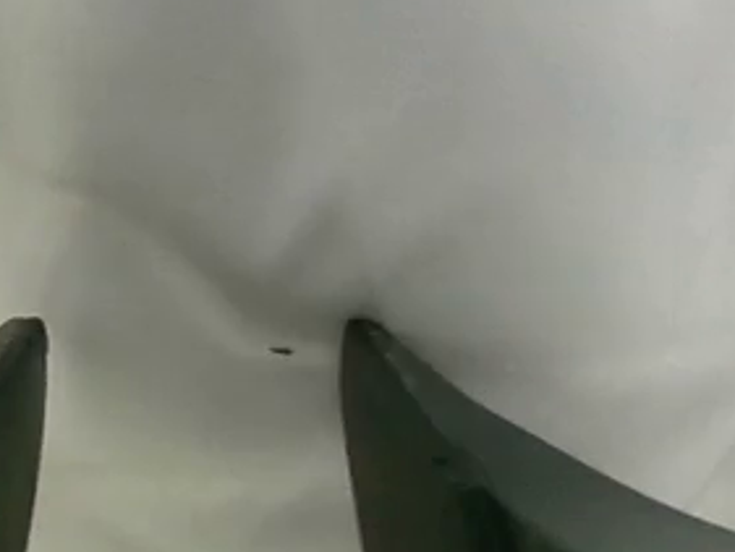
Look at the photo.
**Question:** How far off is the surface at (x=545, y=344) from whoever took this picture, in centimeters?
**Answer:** Maybe 14.9 cm.

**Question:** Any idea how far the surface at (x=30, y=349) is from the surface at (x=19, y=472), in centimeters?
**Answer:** Roughly 1.8 cm.

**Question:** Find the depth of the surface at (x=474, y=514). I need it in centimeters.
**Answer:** The surface at (x=474, y=514) sits about 8.5 cm away.

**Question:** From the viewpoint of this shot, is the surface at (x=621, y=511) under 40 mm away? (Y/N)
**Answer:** N

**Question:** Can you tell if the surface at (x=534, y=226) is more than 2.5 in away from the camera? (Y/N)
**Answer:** Y

